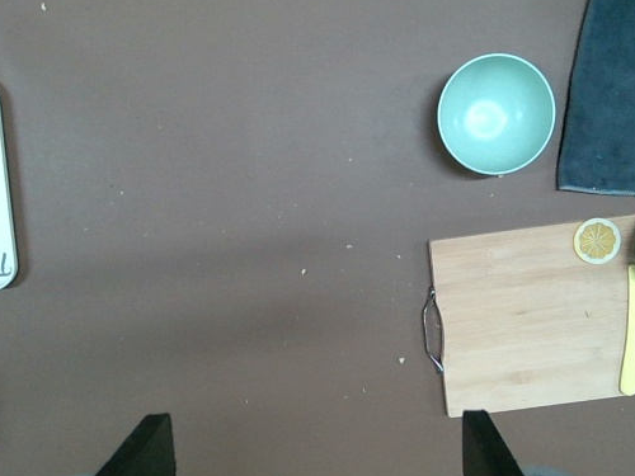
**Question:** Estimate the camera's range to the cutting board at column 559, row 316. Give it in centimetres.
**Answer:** 59.8

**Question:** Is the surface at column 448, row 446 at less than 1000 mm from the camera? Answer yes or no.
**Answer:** Yes.

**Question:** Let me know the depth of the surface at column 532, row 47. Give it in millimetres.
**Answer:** 570

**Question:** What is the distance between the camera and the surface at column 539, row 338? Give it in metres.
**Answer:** 0.603

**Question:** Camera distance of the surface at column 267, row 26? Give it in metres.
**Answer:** 0.589

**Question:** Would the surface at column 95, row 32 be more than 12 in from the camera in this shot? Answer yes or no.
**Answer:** Yes.

